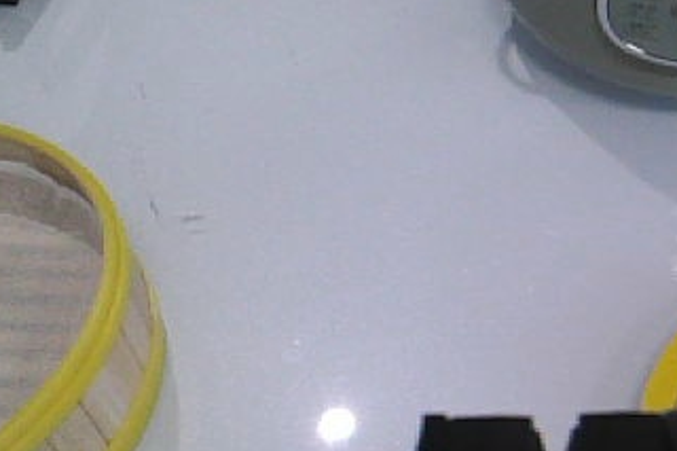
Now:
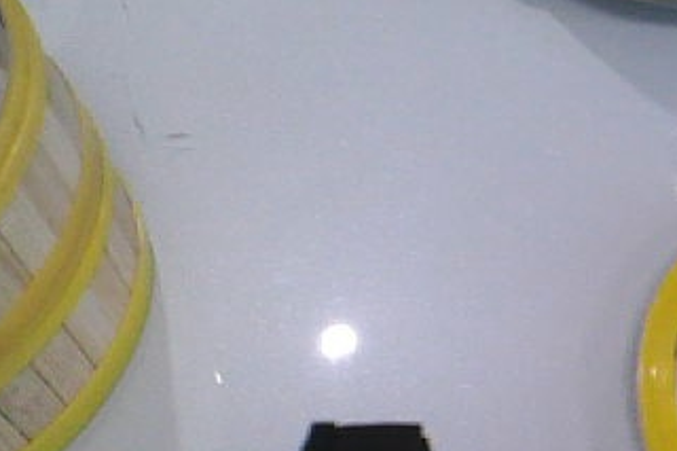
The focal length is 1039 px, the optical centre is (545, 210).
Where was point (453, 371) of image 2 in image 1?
hidden
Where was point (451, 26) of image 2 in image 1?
[455, 112]
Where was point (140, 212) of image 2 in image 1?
[154, 292]
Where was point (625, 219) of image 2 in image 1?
[622, 298]
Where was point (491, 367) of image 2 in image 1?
hidden
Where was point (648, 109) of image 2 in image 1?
[644, 191]
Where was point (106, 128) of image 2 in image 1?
[123, 211]
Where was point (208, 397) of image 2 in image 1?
out of view
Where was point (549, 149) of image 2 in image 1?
[548, 230]
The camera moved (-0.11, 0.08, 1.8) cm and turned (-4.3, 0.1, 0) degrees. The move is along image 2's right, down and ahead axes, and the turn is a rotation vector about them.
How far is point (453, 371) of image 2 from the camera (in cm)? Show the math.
In image 1: hidden, so can't triangulate
Depth by eye ≈ 43.5 cm
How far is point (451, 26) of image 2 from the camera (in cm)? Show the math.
In image 1: (455, 112)
Lens distortion: small
Corrected for the turn = (455, 112) rotated by (4.3, -0.1, 0) degrees = (452, 33)
Disparity in y = 33 - 26 = 7 px, too small to triangulate
Depth by eye ≈ 56.3 cm
